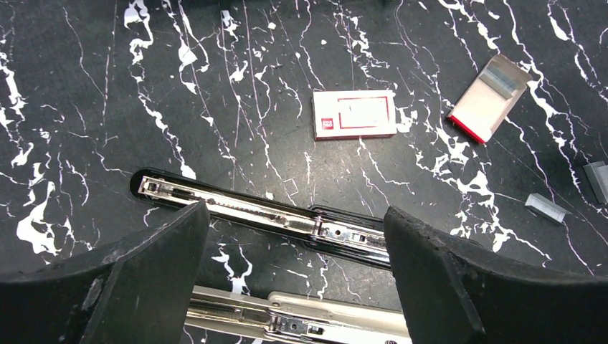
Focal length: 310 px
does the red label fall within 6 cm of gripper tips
no
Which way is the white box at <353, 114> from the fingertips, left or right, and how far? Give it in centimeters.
About 4.9 cm right.
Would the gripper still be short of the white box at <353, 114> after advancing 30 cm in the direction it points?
no
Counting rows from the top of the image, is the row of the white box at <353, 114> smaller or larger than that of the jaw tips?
The row number is smaller for the white box at <353, 114>.
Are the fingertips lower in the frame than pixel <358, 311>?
No.
